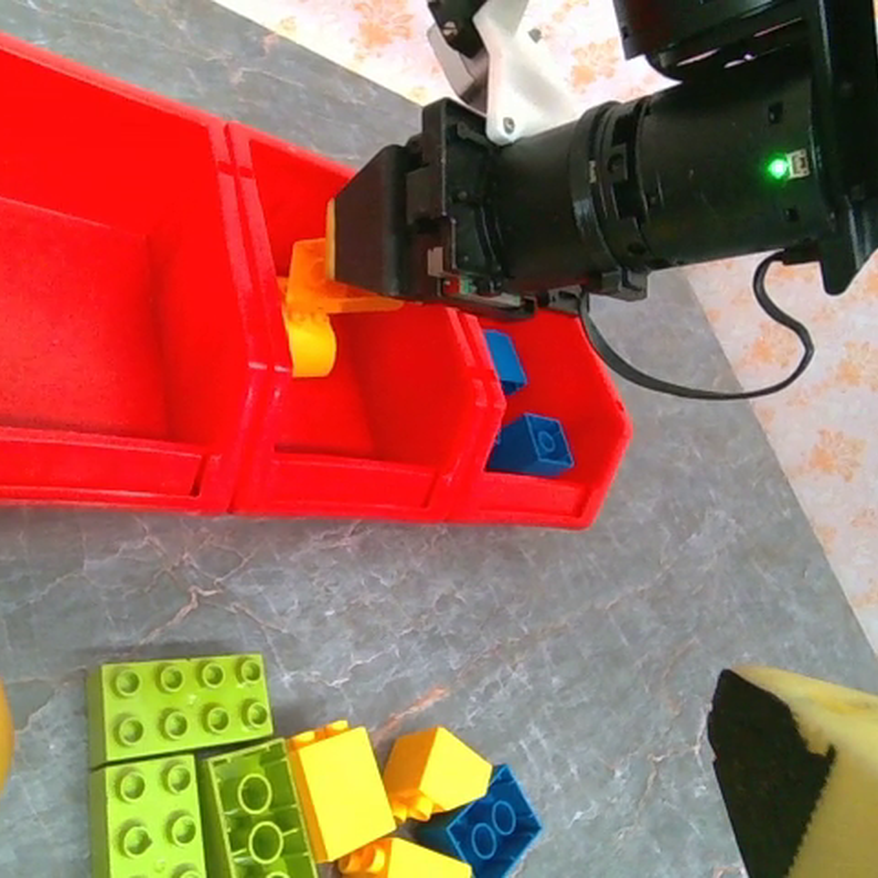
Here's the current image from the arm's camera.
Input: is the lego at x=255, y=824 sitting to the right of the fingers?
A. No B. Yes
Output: A.
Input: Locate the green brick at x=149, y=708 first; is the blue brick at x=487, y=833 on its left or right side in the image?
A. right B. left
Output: A.
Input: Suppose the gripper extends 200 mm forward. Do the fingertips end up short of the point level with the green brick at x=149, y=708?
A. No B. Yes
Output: A.
